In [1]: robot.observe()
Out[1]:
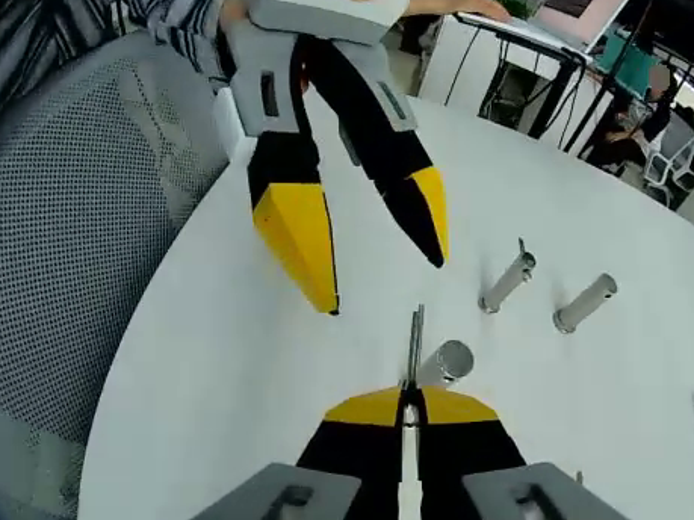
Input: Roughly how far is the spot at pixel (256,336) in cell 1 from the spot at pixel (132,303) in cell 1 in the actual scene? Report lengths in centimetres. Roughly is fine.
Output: approx. 12 cm
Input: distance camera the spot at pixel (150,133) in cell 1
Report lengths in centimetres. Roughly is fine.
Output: approx. 22 cm
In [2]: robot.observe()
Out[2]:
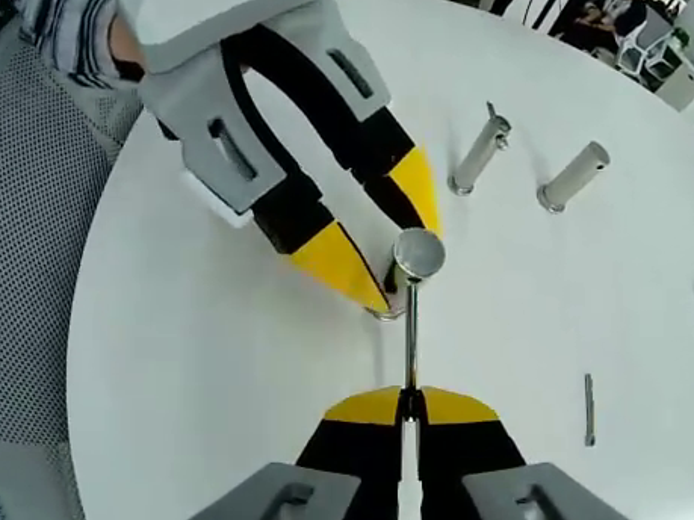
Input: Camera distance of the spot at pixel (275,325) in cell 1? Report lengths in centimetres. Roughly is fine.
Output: approx. 21 cm
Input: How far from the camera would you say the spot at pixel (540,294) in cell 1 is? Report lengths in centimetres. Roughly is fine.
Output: approx. 25 cm
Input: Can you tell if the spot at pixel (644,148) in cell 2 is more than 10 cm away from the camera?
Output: yes
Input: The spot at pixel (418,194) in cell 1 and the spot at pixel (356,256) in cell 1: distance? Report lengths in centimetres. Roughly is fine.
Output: approx. 12 cm
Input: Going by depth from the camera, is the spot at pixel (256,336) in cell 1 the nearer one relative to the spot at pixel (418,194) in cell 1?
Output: no
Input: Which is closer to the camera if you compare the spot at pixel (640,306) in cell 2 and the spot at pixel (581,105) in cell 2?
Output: the spot at pixel (640,306) in cell 2
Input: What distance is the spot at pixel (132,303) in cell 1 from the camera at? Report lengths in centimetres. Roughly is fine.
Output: approx. 22 cm
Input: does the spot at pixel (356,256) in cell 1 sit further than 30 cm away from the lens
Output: no
